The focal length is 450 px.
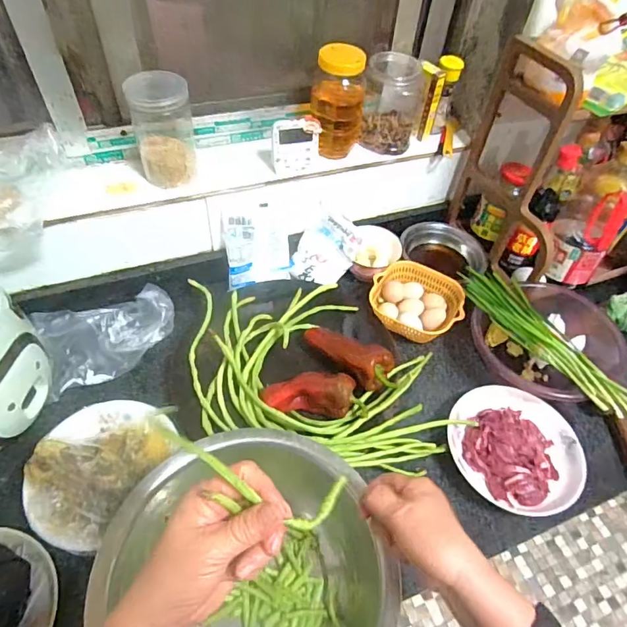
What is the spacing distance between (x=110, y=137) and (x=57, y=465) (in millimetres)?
479

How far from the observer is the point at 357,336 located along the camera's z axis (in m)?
0.733

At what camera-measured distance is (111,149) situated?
705mm

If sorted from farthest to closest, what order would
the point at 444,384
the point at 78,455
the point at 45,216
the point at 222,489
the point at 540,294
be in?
1. the point at 540,294
2. the point at 444,384
3. the point at 45,216
4. the point at 78,455
5. the point at 222,489

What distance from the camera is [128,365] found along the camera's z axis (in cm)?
67.7

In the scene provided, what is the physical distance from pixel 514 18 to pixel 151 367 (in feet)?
2.607

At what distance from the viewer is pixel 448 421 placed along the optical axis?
631mm

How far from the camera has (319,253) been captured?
80.0 centimetres

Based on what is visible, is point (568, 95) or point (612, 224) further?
point (612, 224)

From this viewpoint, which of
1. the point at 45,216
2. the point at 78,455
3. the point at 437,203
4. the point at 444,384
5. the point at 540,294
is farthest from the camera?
the point at 437,203

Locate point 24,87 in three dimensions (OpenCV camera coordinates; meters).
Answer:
(-0.471, -0.367, 0.732)

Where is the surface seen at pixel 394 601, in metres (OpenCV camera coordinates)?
(0.081, 0.287, 0.448)

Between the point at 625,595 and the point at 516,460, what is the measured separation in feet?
3.371

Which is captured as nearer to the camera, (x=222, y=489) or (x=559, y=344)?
(x=222, y=489)

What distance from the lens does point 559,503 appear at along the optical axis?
584mm

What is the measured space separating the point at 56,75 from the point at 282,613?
2.407 ft

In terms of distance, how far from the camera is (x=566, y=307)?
2.525 feet

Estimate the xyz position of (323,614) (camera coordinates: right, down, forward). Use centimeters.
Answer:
(1.1, 33.4, 49.9)

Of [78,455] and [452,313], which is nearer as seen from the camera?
[78,455]

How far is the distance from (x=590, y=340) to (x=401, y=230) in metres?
0.374

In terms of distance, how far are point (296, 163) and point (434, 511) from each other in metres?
0.550

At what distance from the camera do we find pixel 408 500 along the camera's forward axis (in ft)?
1.272

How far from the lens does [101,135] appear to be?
27.03 inches
